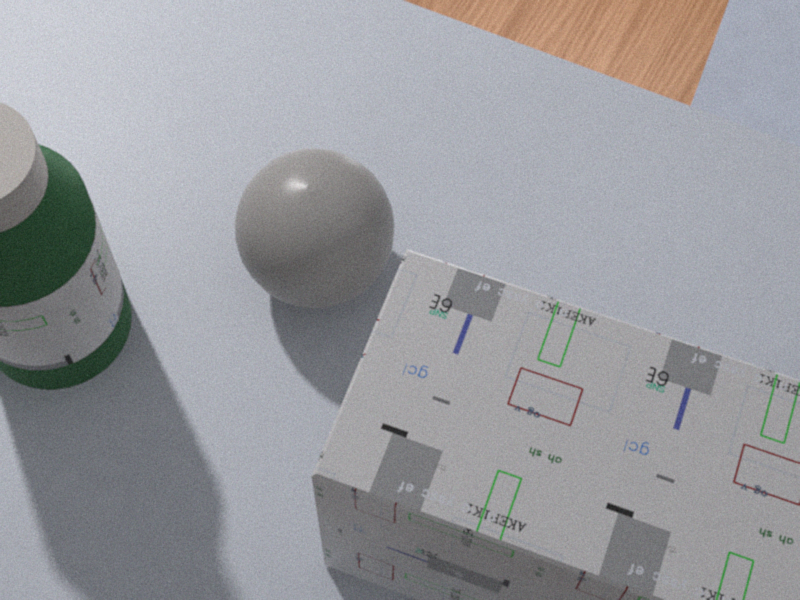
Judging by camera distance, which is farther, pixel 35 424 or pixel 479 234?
pixel 479 234

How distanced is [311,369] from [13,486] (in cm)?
9.0

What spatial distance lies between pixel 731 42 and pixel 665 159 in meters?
0.25

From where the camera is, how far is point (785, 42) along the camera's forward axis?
0.60 metres

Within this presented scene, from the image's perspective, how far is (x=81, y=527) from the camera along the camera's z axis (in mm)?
373

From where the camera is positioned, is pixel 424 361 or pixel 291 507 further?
pixel 291 507

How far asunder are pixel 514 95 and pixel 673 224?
2.64 inches

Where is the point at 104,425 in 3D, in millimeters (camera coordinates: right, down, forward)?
(-85, 36, 386)

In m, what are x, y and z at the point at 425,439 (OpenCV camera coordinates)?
(0.006, 0.031, 0.302)

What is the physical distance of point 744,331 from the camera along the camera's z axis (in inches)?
15.78

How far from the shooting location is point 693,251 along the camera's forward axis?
1.353 feet

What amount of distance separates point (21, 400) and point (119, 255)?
53mm

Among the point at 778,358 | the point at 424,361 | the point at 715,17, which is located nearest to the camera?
the point at 424,361

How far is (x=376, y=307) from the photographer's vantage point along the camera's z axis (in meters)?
0.40

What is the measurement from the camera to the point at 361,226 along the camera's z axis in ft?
1.21

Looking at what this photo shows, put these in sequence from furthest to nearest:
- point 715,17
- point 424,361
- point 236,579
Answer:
point 715,17
point 236,579
point 424,361

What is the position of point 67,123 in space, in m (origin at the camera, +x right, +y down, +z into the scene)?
(-0.106, -0.056, 0.430)

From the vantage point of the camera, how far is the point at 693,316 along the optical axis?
1.322 ft

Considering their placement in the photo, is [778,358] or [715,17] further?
[715,17]

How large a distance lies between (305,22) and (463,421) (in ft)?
0.63

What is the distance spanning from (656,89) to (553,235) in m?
0.75

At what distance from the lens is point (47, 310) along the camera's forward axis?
0.35 m

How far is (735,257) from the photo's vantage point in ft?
1.35
